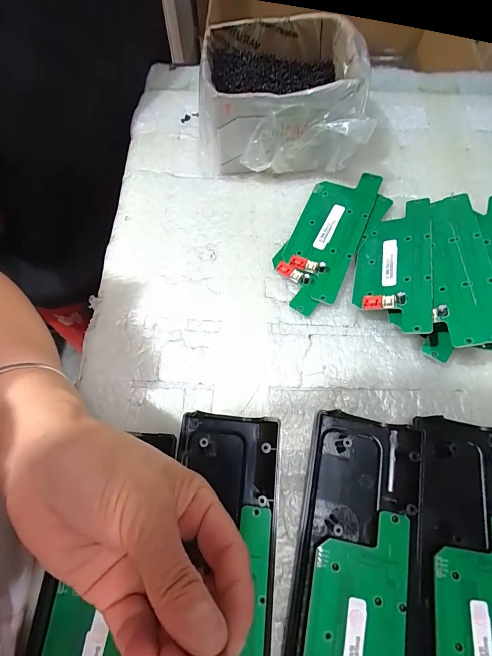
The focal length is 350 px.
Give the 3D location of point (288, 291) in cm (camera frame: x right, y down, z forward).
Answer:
(3.6, -3.1, 28.8)

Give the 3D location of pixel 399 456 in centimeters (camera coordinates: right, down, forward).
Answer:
(10.3, 8.7, 23.4)

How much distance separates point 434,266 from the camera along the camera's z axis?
0.846ft

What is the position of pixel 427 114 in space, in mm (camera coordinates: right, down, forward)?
(184, -217, 353)

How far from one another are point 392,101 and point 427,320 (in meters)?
0.27

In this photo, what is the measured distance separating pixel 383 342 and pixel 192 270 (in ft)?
0.54

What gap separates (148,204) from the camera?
32.0cm

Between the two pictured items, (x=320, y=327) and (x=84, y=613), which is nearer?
(x=84, y=613)

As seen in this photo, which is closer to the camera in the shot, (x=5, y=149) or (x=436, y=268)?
(x=436, y=268)

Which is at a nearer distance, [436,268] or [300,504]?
[300,504]

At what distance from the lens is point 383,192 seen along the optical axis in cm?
31.5

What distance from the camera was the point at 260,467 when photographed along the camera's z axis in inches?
9.22

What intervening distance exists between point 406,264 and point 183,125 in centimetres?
26.2

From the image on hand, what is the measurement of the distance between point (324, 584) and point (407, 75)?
493mm

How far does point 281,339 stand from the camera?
273mm

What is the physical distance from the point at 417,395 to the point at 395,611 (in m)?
0.13

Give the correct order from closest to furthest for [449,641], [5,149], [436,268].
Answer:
[449,641] < [436,268] < [5,149]

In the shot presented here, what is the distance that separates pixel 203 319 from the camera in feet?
0.92

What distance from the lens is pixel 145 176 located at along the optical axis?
1.090ft

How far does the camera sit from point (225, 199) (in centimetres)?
32.5

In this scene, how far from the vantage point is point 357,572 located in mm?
207

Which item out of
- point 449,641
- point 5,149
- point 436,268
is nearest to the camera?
point 449,641

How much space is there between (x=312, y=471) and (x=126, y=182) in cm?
30.6
